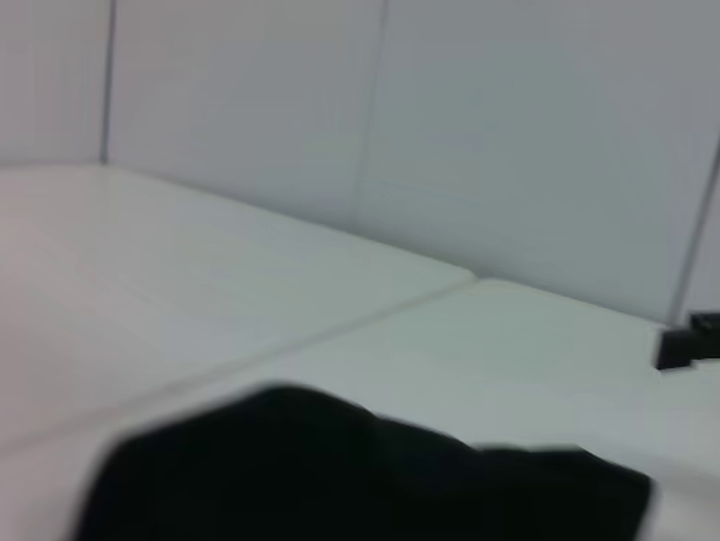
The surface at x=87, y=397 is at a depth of 50 cm.
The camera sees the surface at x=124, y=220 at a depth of 88 cm.
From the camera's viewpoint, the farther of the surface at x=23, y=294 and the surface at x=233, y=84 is the surface at x=233, y=84.
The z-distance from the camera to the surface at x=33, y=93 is 99 cm.
